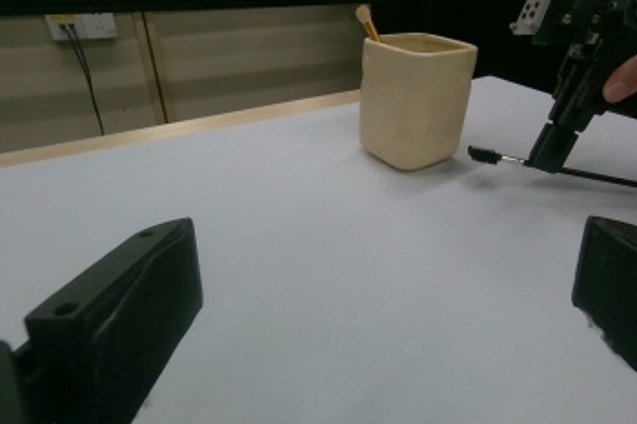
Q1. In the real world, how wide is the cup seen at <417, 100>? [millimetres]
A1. Roughly 97 mm.

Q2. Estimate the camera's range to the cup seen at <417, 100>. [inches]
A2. It's roughly 13.1 in from the lens.

